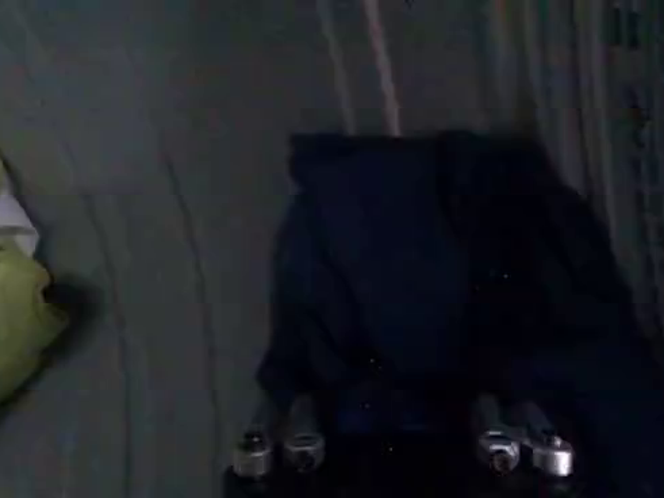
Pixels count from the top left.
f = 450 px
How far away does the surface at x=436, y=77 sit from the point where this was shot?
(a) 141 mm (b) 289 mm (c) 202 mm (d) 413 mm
(c) 202 mm

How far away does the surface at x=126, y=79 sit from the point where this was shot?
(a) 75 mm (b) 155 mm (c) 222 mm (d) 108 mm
(c) 222 mm

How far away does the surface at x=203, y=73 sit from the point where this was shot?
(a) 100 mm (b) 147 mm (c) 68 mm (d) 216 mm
(d) 216 mm

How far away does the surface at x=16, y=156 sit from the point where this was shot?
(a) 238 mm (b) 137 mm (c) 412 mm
(a) 238 mm

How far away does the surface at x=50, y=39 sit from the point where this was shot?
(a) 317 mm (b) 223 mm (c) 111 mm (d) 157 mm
(b) 223 mm

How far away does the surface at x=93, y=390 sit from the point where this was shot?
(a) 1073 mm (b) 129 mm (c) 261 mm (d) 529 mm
(c) 261 mm

